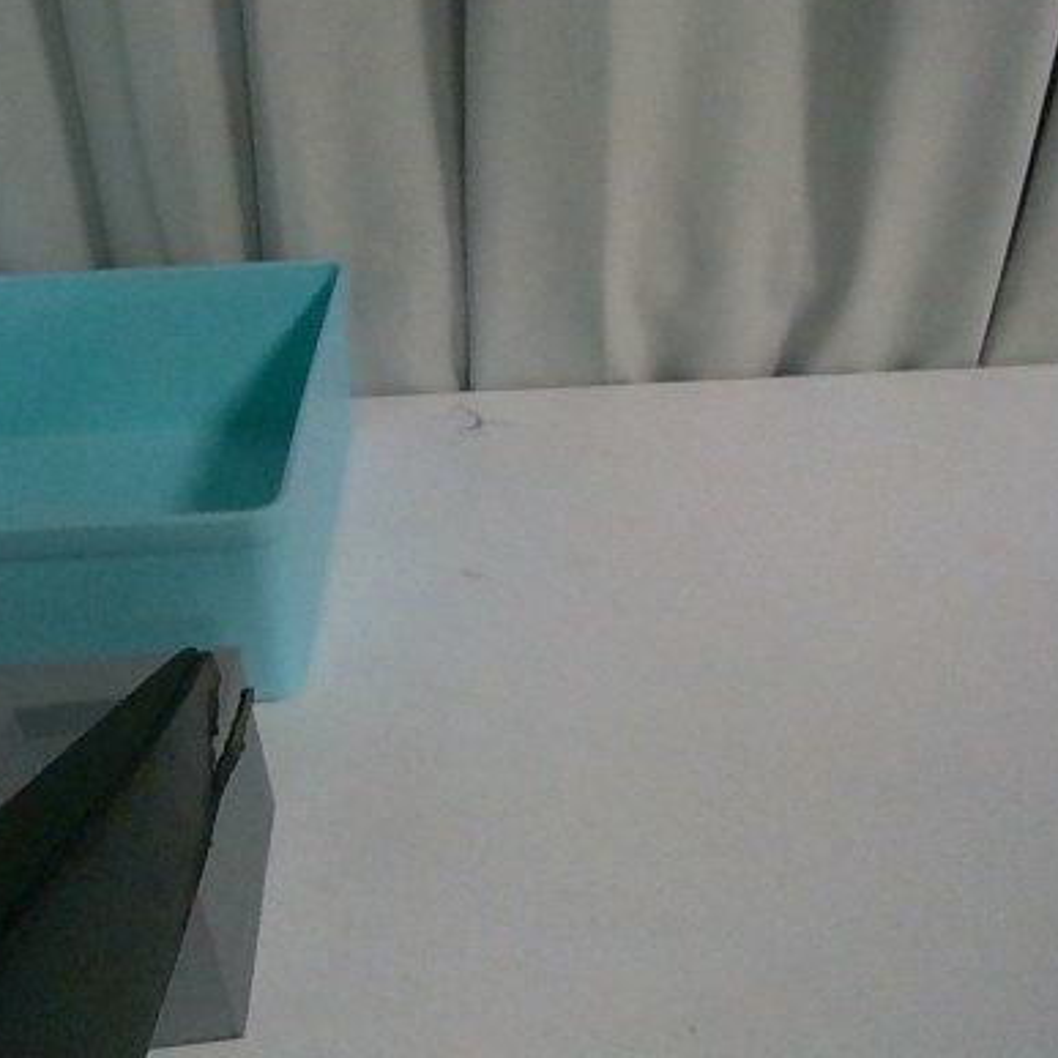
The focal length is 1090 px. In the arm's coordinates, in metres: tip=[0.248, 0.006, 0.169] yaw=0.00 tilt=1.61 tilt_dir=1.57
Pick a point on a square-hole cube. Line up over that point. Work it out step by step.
Square-hole cube: pixel (56, 703)
Spot straight below the gripper: below the picture
Gap right in the picture ~ -0.166 m
Gap up in the picture ~ 0.188 m
Picture right, in the arm's axes = (cos(yaw), sin(yaw)) = (cos(0.00), sin(0.00)) = (1.000, 0.000)
Picture up, in the arm's axes = (-sin(yaw), cos(yaw)) = (0.000, 1.000)
Move = gap right * picture right + gap up * picture up = -0.166 * (1.000, 0.000) + 0.188 * (0.000, 1.000) = (-0.166, 0.188) m
New position = tip + move = (0.248, 0.006) + (-0.166, 0.188) = (0.082, 0.194) m
Length of the move = sqrt((-0.166)**2 + 0.188**2) = 0.251 m
Lined up already (within 0.02 m)? 0.251 >= 0.02, so no
